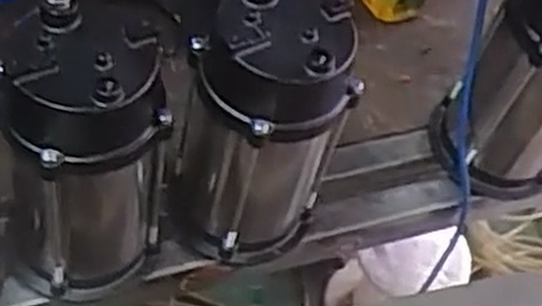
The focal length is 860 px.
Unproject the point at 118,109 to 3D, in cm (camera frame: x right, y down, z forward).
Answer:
(-10.6, -3.0, 59.3)

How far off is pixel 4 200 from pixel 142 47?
0.857ft

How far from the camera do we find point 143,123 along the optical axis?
62.7cm

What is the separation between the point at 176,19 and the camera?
975 mm

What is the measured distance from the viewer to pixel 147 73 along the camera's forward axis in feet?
2.034

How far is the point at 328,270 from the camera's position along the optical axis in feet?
5.370

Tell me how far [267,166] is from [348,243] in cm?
16.0

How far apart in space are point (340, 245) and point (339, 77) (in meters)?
0.271

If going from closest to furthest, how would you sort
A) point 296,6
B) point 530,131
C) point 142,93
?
point 142,93, point 296,6, point 530,131

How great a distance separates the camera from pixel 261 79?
63.2cm

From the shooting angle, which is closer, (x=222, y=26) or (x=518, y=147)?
(x=222, y=26)

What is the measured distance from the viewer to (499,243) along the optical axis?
1810mm

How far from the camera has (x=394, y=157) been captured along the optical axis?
921mm

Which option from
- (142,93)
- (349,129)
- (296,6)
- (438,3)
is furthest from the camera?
(438,3)

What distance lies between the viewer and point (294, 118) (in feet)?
2.138

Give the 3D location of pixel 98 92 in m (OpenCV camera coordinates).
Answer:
(-0.119, -0.042, 0.588)

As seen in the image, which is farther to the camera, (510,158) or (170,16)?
(170,16)

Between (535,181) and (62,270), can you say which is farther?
(535,181)

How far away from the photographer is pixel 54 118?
59.1 centimetres

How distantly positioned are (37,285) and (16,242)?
2.26 inches

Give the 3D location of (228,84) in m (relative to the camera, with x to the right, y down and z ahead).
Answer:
(-0.032, -0.052, 0.652)

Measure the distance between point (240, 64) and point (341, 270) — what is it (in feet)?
3.381

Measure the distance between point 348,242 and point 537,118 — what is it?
220 mm
